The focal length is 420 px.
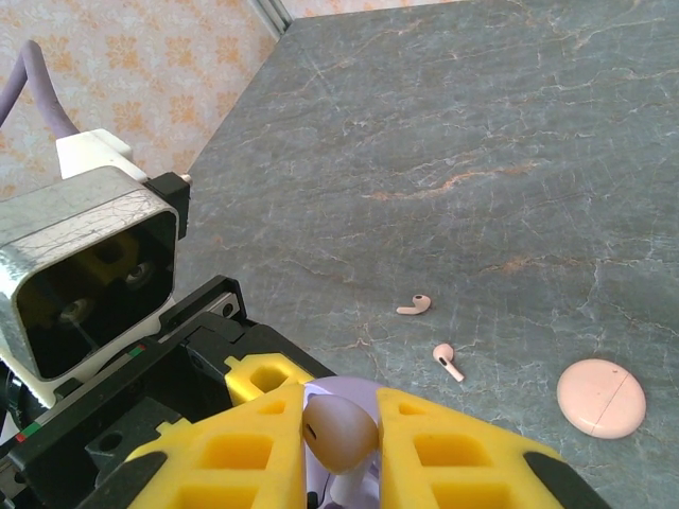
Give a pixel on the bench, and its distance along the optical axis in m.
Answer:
(509,127), 0.420 m

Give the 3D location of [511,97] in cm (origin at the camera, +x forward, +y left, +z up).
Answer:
(43.7, -17.8, 16.3)

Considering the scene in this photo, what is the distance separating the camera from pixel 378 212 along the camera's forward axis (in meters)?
0.449

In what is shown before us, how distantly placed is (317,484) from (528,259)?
0.297m

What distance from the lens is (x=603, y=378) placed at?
0.267 meters

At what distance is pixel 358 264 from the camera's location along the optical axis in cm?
43.0

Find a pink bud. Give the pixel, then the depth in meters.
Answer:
(423,304), 0.365 meters

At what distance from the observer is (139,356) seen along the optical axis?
5.36 inches

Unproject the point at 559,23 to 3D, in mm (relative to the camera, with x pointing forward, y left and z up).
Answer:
(452, -238, 250)

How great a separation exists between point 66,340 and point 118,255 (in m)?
0.027

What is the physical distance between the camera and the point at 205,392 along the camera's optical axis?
151mm

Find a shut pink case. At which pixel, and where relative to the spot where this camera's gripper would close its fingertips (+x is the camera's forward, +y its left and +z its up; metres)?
(602, 398), offset (0.169, -0.164, -0.059)

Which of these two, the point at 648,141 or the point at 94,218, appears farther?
the point at 648,141

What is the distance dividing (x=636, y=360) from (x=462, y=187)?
0.684ft

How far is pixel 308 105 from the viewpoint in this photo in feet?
1.992

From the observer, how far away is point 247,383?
13.3 cm

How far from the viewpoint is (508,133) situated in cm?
41.7

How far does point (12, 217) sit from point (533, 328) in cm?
32.6

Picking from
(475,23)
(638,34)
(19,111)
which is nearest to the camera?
(638,34)

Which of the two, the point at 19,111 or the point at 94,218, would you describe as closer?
the point at 94,218
